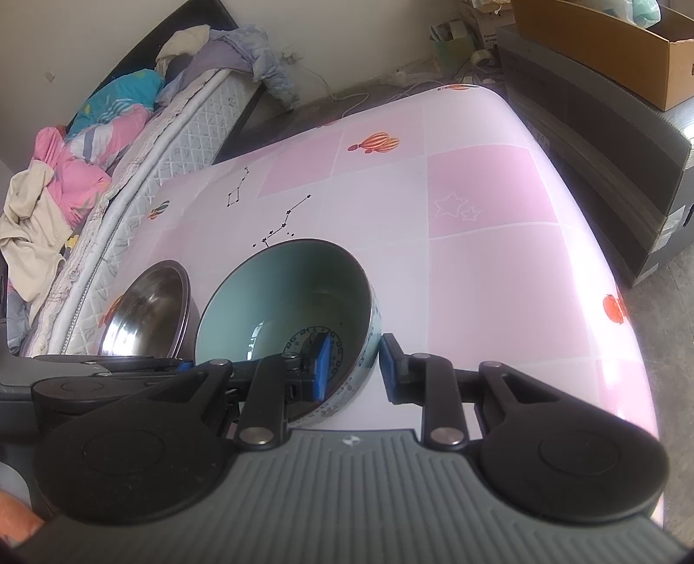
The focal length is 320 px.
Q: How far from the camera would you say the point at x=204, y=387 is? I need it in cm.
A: 7.3 cm
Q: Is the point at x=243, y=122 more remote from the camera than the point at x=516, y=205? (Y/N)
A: Y
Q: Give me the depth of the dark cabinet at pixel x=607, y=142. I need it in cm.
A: 42.6 cm
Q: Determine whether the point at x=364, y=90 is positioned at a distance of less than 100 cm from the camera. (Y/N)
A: N
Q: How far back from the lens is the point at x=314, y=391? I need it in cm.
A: 9.5 cm
